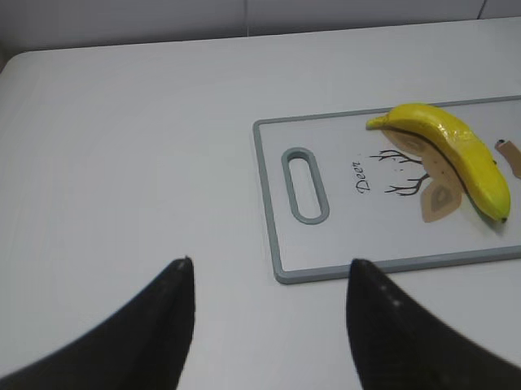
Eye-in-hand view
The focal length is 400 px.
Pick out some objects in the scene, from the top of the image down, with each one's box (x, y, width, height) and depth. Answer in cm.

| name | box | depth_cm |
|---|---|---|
| white cutting board | [255, 100, 266, 171] | 40.9 |
| yellow banana | [366, 103, 144, 119] | 41.9 |

